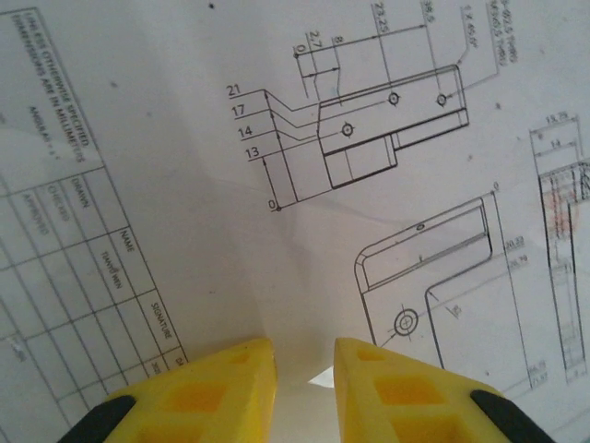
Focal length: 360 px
Input: Relative to the gripper, how far over to the left or right is the drawing sheet at x=184, y=231?
A. 0.027 metres to the right
B. 0.027 metres to the left
Output: B
Input: What's the along-axis gap between the gripper tips and the drawing sheet at x=184, y=231 (m)?
Output: 0.005 metres
Input: Report the drawing sheet at x=184, y=231's offset above or below the gripper's aim line in the tool frame.
A. 0.033 metres up
B. 0.033 metres down
Output: A
